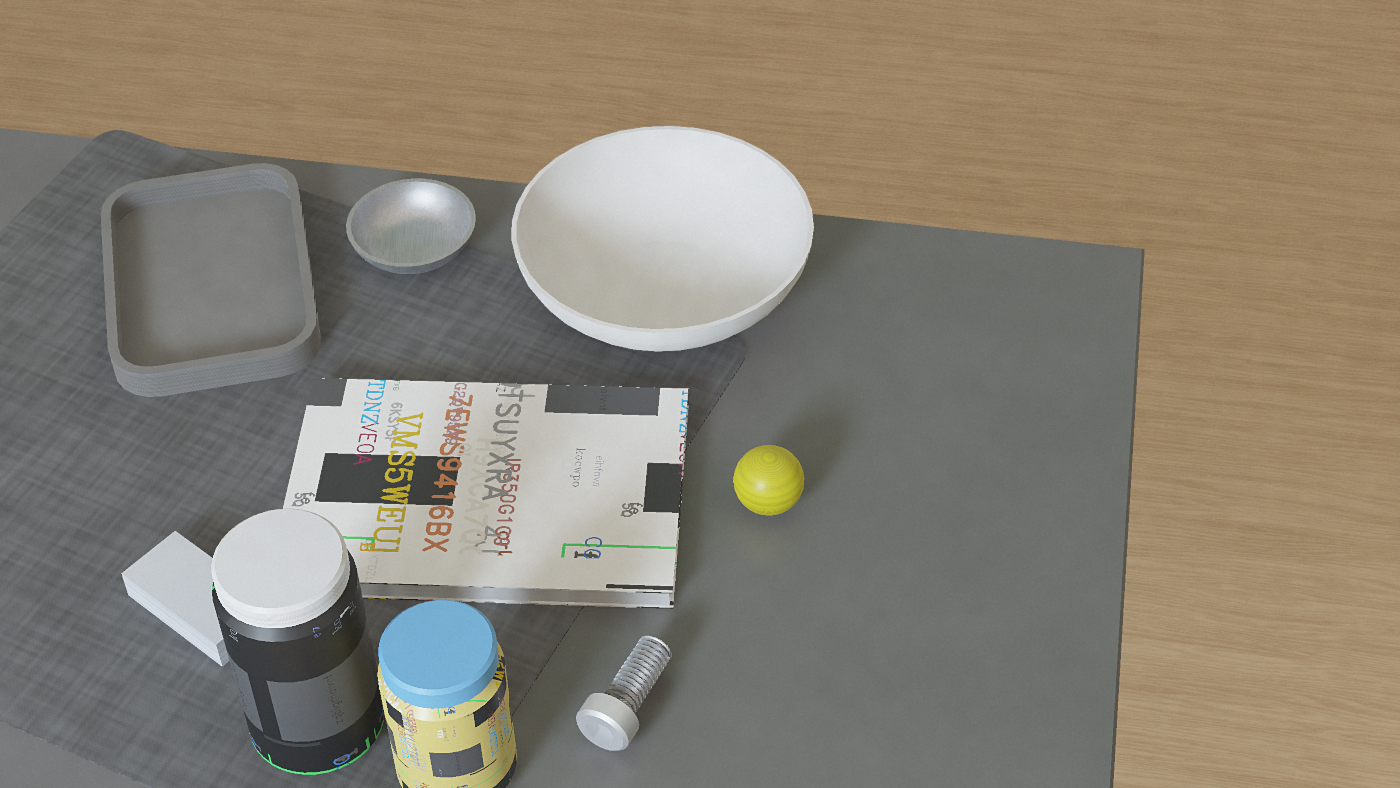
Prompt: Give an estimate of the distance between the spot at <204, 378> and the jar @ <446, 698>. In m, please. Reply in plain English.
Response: About 0.36 metres.

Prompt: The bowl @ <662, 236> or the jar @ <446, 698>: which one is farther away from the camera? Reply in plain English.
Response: The bowl is further away.

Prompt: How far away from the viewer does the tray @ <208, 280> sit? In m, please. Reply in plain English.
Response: Roughly 1.42 metres from the viewpoint.

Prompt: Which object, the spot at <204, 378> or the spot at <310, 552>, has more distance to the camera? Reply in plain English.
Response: Farther: the spot at <204, 378>

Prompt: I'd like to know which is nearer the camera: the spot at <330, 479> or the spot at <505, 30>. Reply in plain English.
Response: The spot at <330, 479>, it seems.

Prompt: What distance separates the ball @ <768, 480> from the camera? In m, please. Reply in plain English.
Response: That's 1.27 metres.

